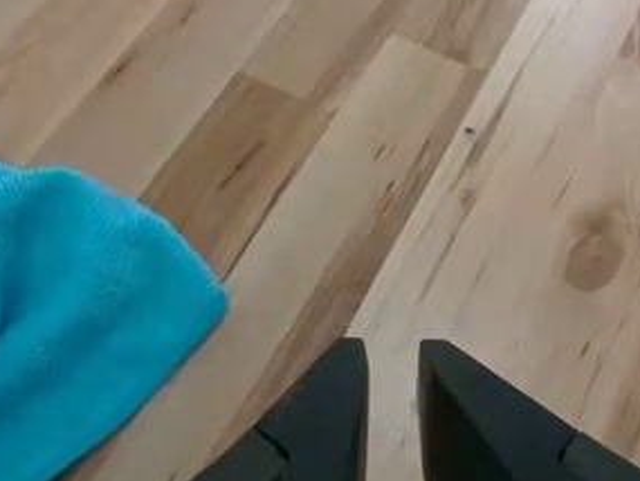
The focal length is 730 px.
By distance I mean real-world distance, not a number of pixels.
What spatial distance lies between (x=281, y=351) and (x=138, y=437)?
5.2cm

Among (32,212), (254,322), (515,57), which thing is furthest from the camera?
(515,57)

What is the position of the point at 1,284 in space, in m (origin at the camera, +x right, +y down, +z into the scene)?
(-0.090, 0.012, 0.206)

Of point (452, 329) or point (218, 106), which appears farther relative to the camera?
point (218, 106)

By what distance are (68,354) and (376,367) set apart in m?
0.095

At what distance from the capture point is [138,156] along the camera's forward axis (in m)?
0.271

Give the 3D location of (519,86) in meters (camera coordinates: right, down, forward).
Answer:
(0.081, -0.062, 0.295)

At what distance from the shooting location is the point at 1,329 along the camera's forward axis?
0.683ft

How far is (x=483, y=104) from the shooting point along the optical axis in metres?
0.289

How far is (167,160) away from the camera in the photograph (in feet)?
0.889

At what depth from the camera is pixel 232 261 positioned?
25.2 centimetres

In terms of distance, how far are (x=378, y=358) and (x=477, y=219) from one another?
0.215 ft

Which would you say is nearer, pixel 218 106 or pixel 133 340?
pixel 133 340

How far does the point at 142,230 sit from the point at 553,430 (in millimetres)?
175

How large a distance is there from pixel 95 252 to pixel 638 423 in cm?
17.9

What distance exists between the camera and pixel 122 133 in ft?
0.904

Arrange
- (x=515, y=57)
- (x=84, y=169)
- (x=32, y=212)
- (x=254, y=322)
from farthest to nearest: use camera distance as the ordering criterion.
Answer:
(x=515, y=57), (x=84, y=169), (x=254, y=322), (x=32, y=212)

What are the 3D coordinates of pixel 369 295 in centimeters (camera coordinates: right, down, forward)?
(1.7, 1.9, 24.8)

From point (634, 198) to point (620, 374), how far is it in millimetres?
71

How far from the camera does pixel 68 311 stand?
0.215 metres

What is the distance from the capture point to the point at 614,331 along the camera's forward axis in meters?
0.245

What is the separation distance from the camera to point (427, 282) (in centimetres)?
25.1

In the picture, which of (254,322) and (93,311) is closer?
(93,311)
